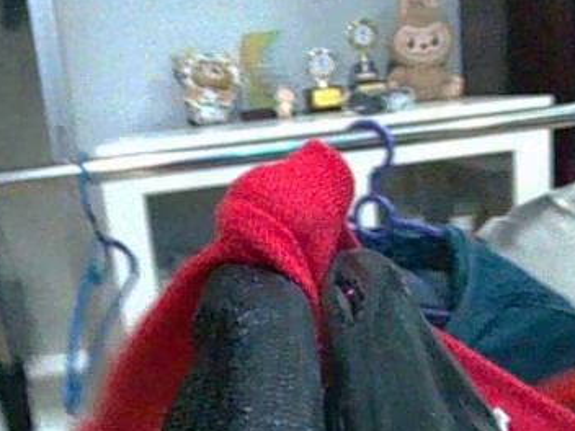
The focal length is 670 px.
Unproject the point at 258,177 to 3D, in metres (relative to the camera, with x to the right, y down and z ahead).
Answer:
(-0.004, -0.005, 0.092)

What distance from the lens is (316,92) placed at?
3.887 ft

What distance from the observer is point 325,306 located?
0.261ft

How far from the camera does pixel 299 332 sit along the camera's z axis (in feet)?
0.23

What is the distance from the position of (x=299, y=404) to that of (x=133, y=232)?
0.88 metres

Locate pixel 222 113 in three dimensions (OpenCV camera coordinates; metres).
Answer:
(-0.118, -0.185, 1.211)

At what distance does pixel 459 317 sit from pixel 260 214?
421mm

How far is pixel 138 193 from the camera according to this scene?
2.975 feet

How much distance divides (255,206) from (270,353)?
0.079 ft

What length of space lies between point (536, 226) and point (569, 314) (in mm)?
174

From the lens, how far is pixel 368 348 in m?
0.07

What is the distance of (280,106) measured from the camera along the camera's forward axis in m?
1.17

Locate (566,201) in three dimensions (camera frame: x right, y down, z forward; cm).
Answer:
(25.7, -1.2, 62.9)

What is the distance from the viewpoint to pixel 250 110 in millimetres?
1217

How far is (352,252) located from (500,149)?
958 mm

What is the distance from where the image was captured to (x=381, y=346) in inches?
2.72

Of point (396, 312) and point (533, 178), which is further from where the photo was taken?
point (533, 178)

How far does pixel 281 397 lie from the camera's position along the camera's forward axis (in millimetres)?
63
